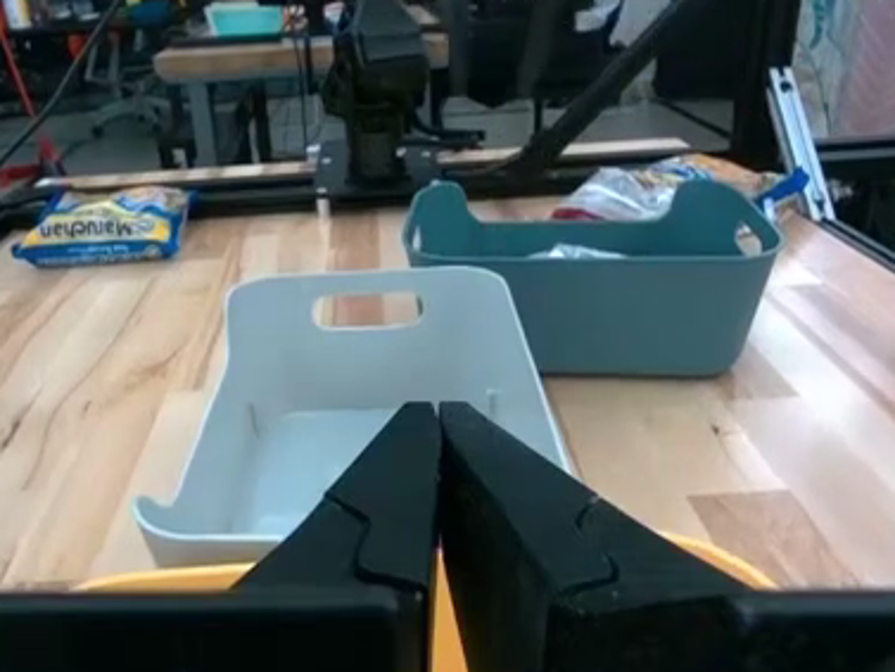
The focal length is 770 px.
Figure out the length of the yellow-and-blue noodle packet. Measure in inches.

Roughly 5.2 in.

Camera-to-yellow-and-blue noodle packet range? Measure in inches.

About 25.7 in.

